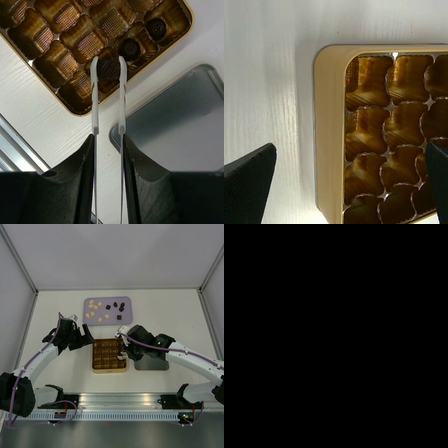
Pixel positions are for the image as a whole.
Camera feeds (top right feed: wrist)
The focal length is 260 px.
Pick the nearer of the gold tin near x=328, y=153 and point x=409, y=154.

The gold tin near x=328, y=153.

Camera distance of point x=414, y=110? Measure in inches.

9.7 inches.

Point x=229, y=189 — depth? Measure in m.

0.096 metres.

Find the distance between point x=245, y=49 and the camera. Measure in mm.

198 millimetres.

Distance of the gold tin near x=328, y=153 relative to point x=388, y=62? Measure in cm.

9.0 centimetres.

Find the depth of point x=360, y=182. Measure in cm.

24.2 centimetres.

